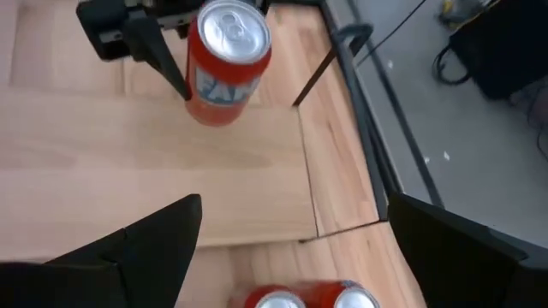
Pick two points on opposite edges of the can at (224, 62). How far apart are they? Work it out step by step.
Physical span: about 6.0 cm
Endpoints: (188, 61), (268, 65)
Span in pixels = sqrt((268 - 188)^2 + (65 - 61)^2) = 80 px
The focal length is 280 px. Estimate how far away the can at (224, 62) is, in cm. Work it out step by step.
Depth = focal length * physical span / span in pixels = 280 * 6.0 / 80 = 21.0 cm
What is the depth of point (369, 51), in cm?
191.8
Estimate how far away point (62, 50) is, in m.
0.407
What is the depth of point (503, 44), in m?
1.838
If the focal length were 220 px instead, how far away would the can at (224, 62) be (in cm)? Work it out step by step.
Depth = focal length * physical span / span in pixels = 220 * 6.0 / 80 = 16.5 cm
